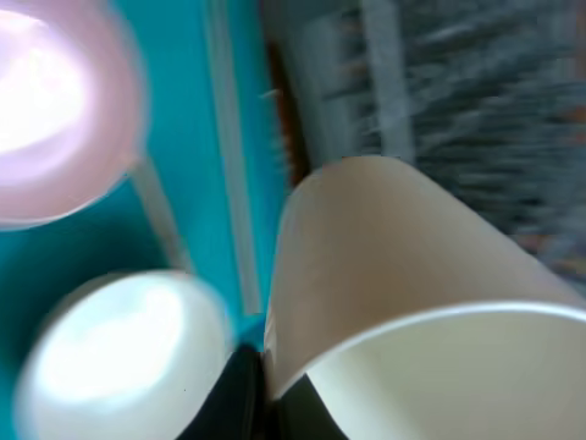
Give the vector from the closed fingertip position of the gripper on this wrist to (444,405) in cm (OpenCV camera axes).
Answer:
(5.6, 2.5, 3.5)

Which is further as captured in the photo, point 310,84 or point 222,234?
point 222,234

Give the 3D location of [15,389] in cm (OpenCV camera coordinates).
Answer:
(-16.1, 9.8, 21.7)

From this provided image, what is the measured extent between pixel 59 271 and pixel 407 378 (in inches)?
7.91

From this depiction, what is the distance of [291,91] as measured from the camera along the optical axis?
296mm

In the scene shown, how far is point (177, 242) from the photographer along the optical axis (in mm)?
279

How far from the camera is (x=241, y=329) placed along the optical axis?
328mm

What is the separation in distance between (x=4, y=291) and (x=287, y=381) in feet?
0.693

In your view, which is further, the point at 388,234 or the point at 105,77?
the point at 105,77

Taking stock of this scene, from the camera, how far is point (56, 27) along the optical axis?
0.666ft

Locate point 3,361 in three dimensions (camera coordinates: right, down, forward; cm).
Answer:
(-16.5, 8.0, 21.2)

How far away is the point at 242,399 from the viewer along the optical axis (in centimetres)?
6.5

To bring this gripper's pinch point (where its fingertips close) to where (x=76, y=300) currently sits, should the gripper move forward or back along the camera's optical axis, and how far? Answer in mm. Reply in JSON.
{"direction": "forward", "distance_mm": 135}

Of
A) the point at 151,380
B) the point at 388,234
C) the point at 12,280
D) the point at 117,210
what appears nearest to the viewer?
the point at 388,234

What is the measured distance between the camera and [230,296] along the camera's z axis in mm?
316

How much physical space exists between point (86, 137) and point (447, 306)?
0.692ft

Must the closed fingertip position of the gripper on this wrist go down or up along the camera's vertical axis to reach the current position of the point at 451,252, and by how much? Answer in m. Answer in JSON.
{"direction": "up", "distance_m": 0.027}

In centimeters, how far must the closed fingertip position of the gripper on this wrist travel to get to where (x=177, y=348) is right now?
21.0

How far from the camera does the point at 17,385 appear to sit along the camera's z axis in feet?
0.715

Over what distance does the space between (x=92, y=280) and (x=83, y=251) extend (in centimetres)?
2.0

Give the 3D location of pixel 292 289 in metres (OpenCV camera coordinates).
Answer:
(0.000, 0.017, 0.097)

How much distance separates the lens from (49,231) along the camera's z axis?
221 millimetres

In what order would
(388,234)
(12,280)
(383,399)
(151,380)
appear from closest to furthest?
(388,234)
(383,399)
(12,280)
(151,380)

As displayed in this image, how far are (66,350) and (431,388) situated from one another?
0.210 meters

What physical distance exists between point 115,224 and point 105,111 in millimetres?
70

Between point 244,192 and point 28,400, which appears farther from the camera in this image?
point 244,192

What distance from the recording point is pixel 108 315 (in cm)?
24.7
